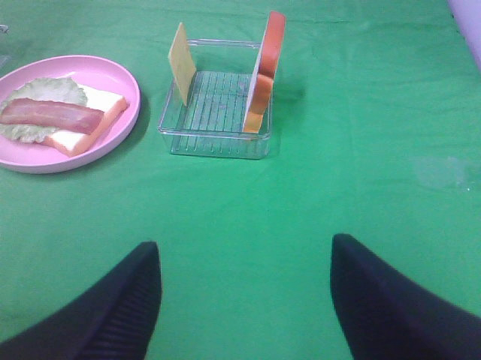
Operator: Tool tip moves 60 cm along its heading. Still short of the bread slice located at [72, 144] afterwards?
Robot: No
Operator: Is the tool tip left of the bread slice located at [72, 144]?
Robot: No
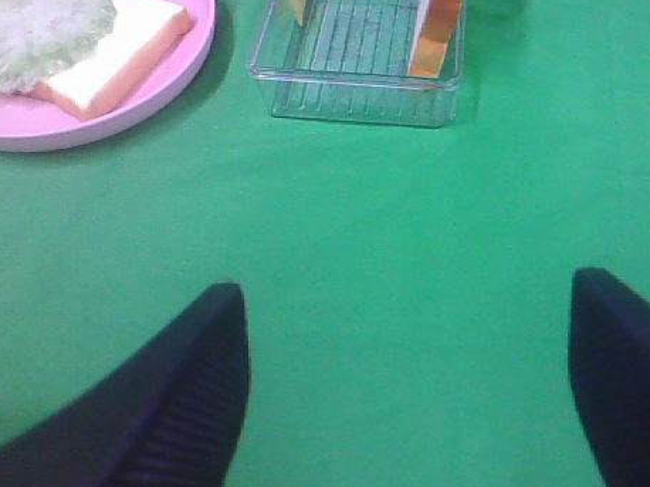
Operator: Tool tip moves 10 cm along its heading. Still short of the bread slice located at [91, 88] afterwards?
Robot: Yes
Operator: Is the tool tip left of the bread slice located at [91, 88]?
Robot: No
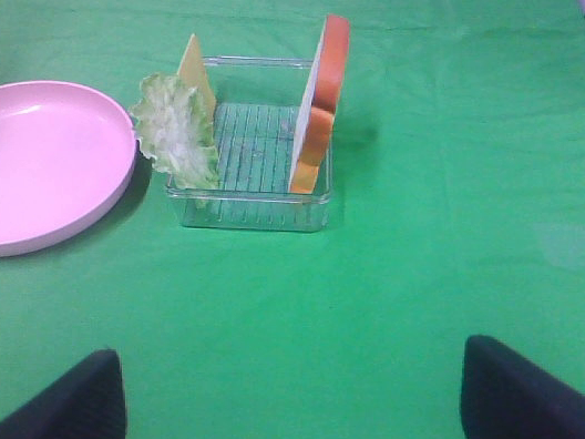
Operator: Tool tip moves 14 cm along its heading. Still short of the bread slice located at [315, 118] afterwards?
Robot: Yes
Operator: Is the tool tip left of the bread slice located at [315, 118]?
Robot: Yes
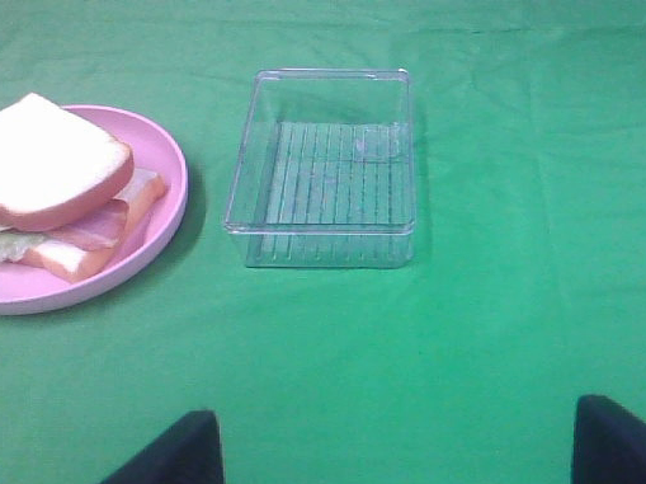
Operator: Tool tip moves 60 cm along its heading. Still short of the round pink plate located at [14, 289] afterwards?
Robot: No
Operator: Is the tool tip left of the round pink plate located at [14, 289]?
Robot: No
